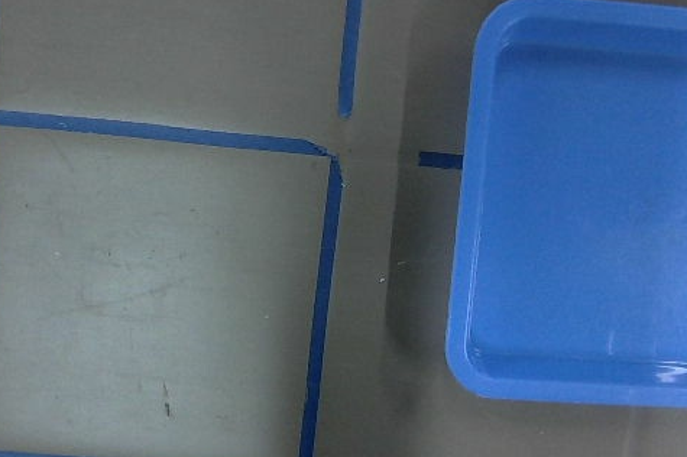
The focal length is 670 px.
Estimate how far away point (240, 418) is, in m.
0.481
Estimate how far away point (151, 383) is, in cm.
47.5
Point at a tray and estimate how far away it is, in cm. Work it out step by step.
Pixel: (609, 200)
Endpoints: (593, 402), (613, 2)
Size in pixels = sqrt((613 - 593)**2 + (402 - 2)**2) = 400 px
Actual size ~ 26.3 cm
Distance from the camera = focal length * actual size / size in pixels = 670 * 26.3 / 400 = 44.1 cm
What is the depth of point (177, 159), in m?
0.458
